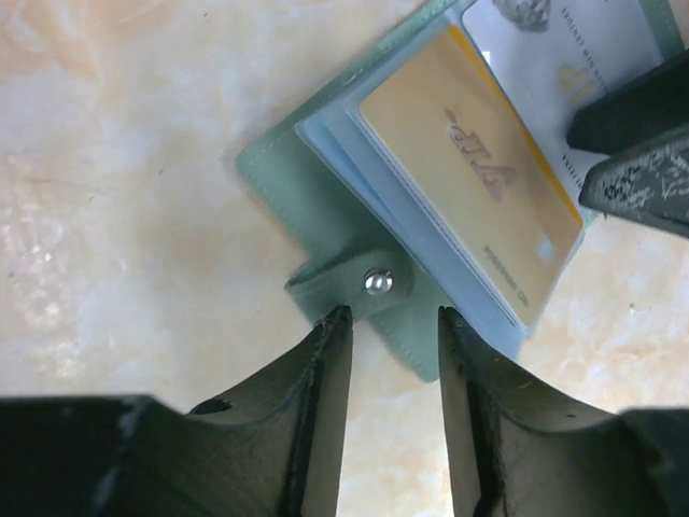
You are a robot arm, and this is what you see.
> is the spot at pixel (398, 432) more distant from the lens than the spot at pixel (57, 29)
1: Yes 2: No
1: Yes
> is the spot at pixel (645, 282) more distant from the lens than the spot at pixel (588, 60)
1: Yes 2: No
1: Yes
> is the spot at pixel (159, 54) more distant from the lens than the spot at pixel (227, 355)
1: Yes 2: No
2: No
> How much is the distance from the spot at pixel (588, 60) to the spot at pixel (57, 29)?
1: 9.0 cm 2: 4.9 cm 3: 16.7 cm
3: 16.7 cm
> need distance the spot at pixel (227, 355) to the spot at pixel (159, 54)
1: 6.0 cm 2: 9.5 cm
2: 9.5 cm
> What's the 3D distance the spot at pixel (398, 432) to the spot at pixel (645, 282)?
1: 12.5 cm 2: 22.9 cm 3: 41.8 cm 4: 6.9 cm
1: 12.5 cm
